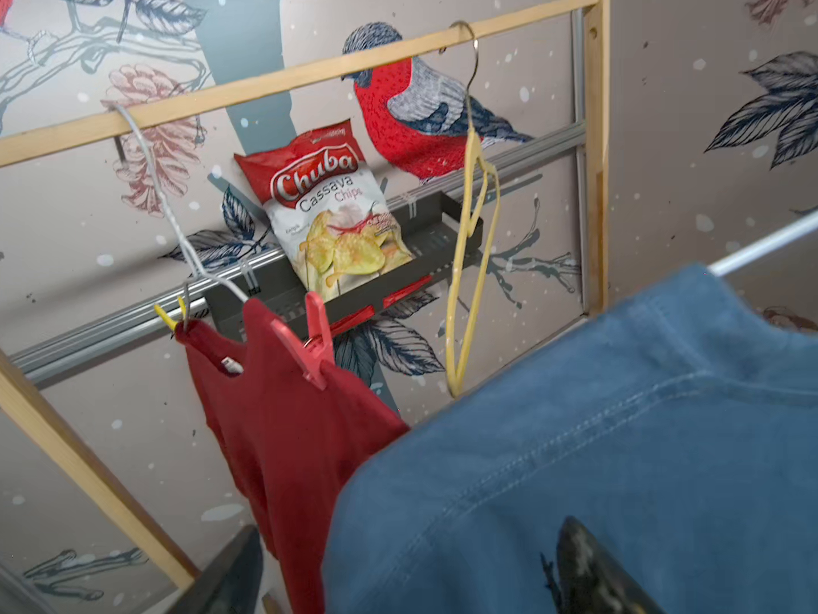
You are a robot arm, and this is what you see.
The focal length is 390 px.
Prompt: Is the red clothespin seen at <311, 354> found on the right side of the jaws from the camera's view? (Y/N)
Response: N.

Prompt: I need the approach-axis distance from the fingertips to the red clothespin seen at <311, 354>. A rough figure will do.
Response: 11 centimeters.

